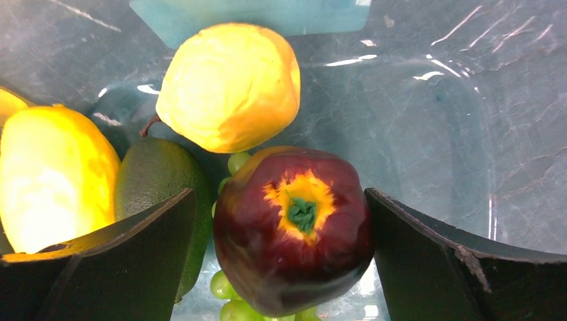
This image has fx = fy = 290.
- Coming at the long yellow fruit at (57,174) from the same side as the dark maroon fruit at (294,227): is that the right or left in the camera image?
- Right.
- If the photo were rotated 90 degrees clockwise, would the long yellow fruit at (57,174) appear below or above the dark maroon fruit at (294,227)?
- Above.
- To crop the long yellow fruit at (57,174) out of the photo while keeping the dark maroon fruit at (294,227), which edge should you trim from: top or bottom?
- Top.
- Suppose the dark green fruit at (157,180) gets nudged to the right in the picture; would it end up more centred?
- Yes.
